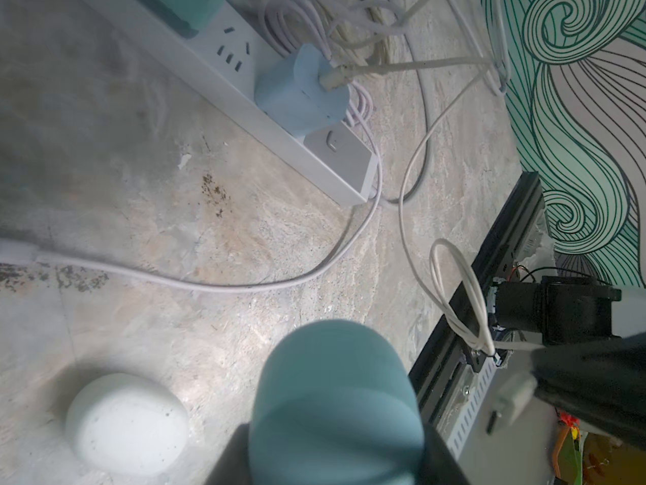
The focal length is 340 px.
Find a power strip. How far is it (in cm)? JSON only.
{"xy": [220, 61], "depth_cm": 20.5}
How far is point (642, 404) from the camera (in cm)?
9.5
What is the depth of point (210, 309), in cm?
22.9
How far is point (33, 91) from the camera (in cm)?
17.2
